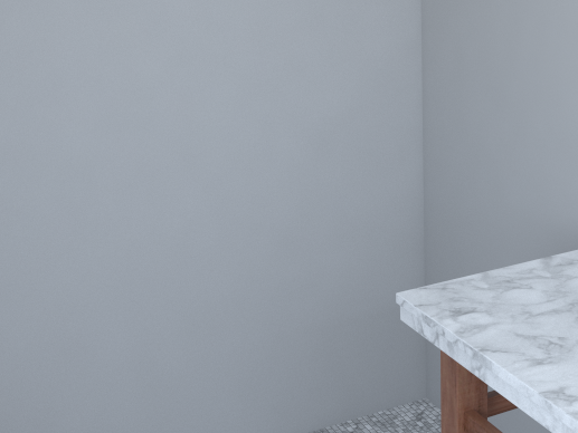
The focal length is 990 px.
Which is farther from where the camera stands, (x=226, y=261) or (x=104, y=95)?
(x=226, y=261)

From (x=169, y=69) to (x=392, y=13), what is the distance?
63 cm

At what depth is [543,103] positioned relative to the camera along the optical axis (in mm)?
2250

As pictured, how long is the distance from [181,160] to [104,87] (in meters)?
0.27

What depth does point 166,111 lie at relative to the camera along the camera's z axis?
2489 millimetres

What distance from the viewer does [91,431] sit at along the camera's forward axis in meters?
2.66

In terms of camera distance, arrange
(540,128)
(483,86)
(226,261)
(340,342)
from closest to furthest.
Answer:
1. (540,128)
2. (483,86)
3. (226,261)
4. (340,342)

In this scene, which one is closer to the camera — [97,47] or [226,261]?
[97,47]

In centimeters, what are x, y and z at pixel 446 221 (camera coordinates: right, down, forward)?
(44, 1, 276)

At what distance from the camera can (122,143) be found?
8.11 feet

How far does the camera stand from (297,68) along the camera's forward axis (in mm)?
2596

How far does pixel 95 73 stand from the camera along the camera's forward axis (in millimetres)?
2399

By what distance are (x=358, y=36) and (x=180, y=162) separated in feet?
1.90

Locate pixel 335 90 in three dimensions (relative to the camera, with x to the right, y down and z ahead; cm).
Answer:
(13, -34, 266)

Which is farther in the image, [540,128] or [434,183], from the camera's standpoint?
[434,183]

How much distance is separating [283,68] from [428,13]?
0.43 meters

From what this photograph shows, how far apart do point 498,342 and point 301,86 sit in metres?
1.28

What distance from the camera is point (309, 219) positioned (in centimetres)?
273

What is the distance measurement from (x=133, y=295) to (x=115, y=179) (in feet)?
1.03

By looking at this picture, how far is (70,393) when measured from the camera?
2604mm

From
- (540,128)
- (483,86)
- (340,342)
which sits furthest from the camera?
(340,342)

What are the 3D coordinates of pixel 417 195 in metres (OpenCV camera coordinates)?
(0.37, -0.06, 2.85)

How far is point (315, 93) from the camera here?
2.63 metres
